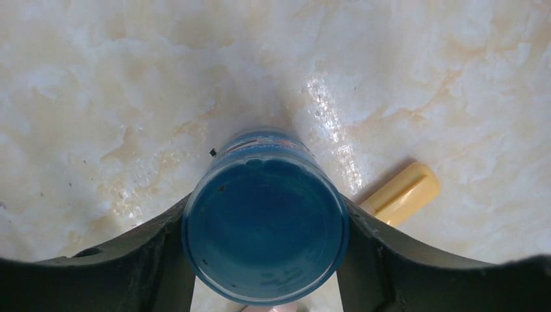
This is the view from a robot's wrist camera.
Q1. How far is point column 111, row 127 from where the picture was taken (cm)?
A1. approximately 16.4 cm

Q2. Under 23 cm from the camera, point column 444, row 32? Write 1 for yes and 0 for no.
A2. 1

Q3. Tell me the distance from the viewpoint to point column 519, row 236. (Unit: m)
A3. approximately 0.193 m

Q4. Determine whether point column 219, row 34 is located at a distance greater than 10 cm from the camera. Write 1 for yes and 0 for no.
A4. 1

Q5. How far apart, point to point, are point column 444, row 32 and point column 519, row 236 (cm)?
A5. approximately 15.0 cm

